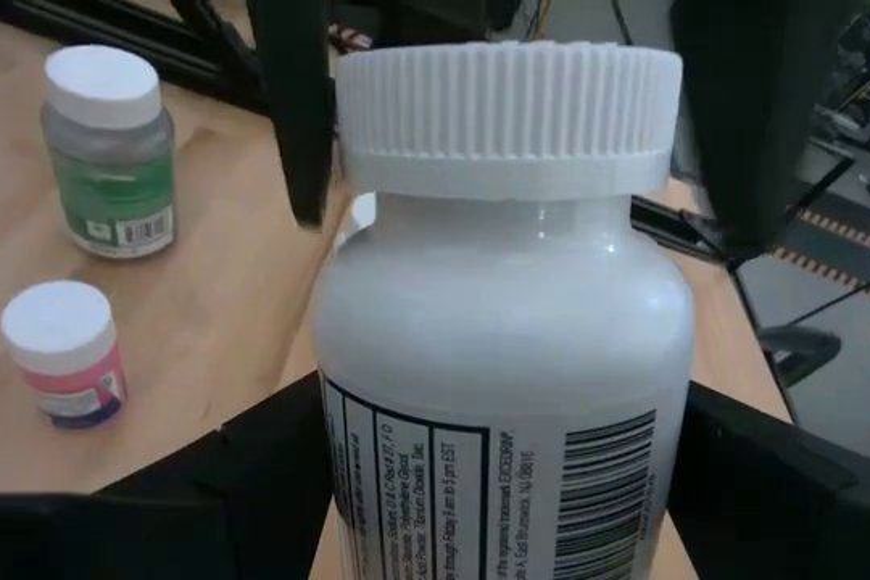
Is the width of the white cap seen at x=509, y=120 greater than 30 mm?

No

For the label to reach the white cap seen at x=509, y=120, which vertical direction in the image does it need to move?

Up

